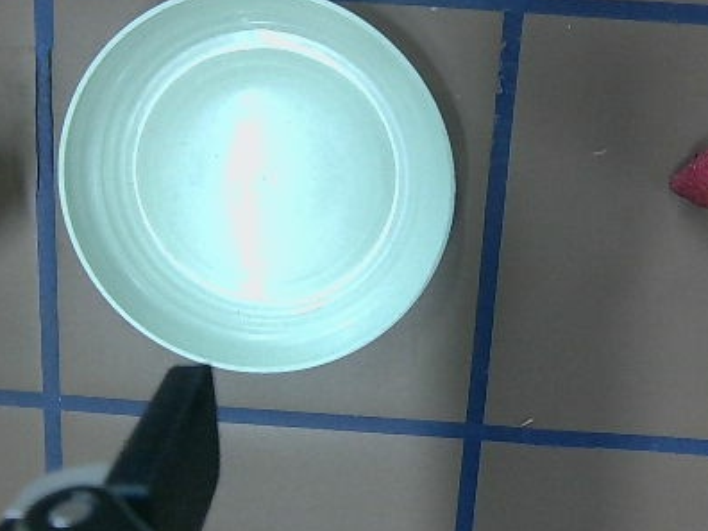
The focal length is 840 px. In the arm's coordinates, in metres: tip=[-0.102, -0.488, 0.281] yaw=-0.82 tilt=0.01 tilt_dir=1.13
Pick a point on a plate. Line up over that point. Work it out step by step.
Plate: pixel (258, 170)
Where the gripper would land: (443, 153)
Offset right in the image ≈ -0.096 m
Offset up in the image ≈ -0.009 m
Image right, in the arm's axes = (cos(yaw), sin(yaw)) = (cos(-0.82), sin(-0.82)) = (0.682, -0.731)
Image up, in the arm's axes = (-sin(yaw), cos(yaw)) = (0.731, 0.682)
Move = offset right · image right + offset up · image up = -0.096 · (0.682, -0.731) + (-0.009) · (0.731, 0.682) = (-0.072, 0.064) m
Goal = tip + move = (-0.102, -0.488) + (-0.072, 0.064) = (-0.174, -0.424) m
Distance to move = √((-0.072)² + 0.064²) = 0.096 m
Already lined up (within 0.02 m)? 0.096 ≥ 0.02, so no
